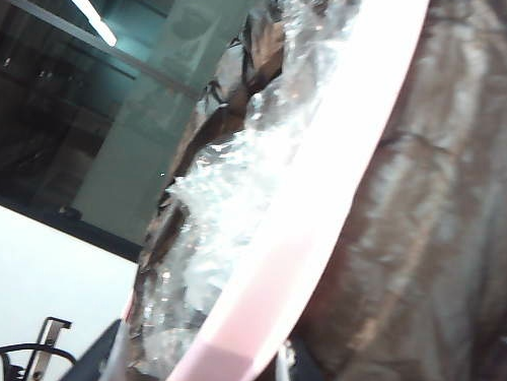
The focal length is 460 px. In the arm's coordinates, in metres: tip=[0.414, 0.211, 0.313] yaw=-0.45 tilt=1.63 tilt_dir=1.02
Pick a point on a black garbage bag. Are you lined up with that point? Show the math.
Black garbage bag: pixel (450, 205)
Where the gripper would land if lowered vertically: (218, 340)
Offset right in the picture: about 0.044 m
Offset up in the picture: about 0.019 m
Picture right, in the arm's axes = (cos(yaw), sin(yaw)) = (cos(-0.45), sin(-0.45)) = (0.900, -0.435)
Picture up, in the arm's axes = (-sin(yaw), cos(yaw)) = (0.435, 0.900)
Move = offset right * picture right + offset up * picture up = 0.044 * (0.900, -0.435) + 0.019 * (0.435, 0.900) = (0.048, -0.002) m
Goal = tip + move = (0.414, 0.211) + (0.048, -0.002) = (0.462, 0.209) m
Distance to move = sqrt(0.048^2 + (-0.002)^2) = 0.048 m
Lined up (within 0.02 m)? 0.048 >= 0.02, so no
